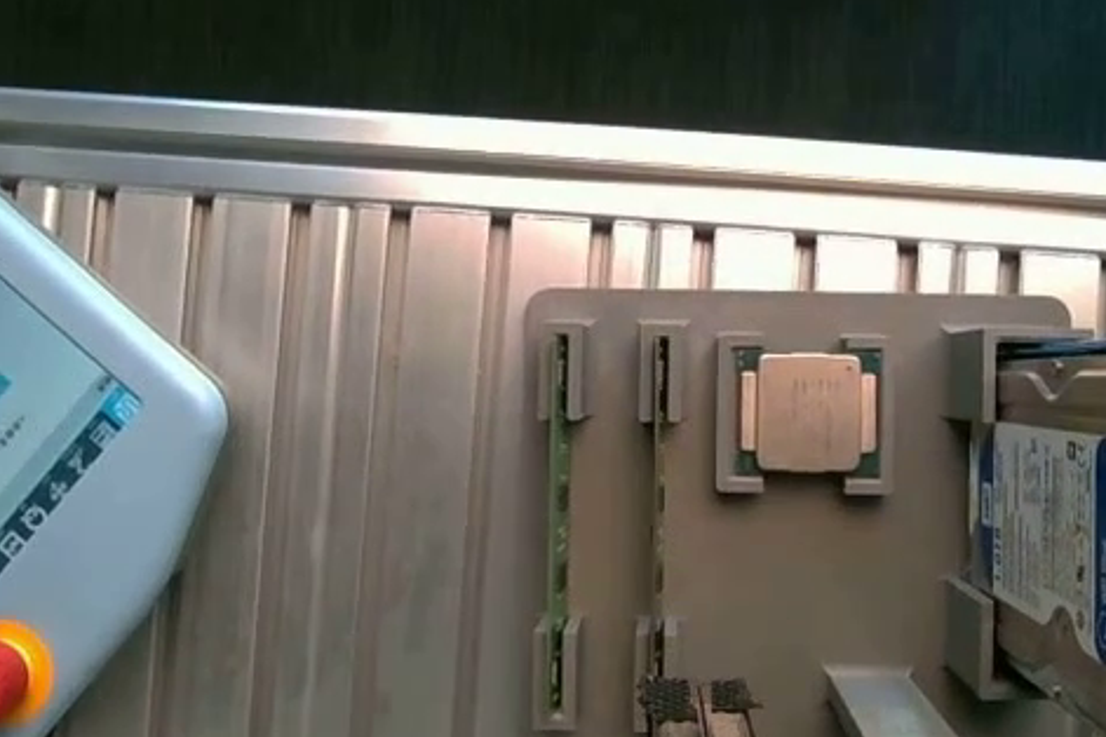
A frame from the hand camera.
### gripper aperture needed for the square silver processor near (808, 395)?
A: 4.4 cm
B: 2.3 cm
A: 4.4 cm

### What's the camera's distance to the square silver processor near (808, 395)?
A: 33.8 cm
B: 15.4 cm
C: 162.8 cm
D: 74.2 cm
A: 33.8 cm

